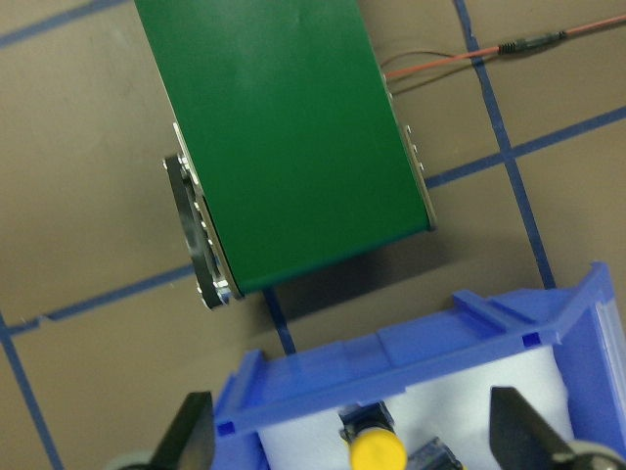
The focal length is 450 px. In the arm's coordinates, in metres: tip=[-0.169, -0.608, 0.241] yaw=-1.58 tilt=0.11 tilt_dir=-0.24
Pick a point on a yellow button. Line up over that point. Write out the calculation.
Yellow button: at (377, 449)
Where the gripper would land: (323, 299)
Offset right in the image ≈ 0.030 m
Offset up in the image ≈ -0.086 m
Image right, in the arm's axes = (cos(yaw), sin(yaw)) = (cos(-1.58), sin(-1.58)) = (-0.009, -1.000)
Image up, in the arm's axes = (-sin(yaw), cos(yaw)) = (1.000, -0.009)
Move = offset right × image right + offset up × image up = 0.030 × (-0.009, -1.000) + (-0.086) × (1.000, -0.009) = (-0.086, -0.029) m
Target = tip + move = (-0.169, -0.608) + (-0.086, -0.029) = (-0.255, -0.637) m
Length of the move = √((-0.086)² + (-0.029)²) = 0.091 m
Lined up to begin with (within 0.02 m)? 0.091 ≥ 0.02, so no
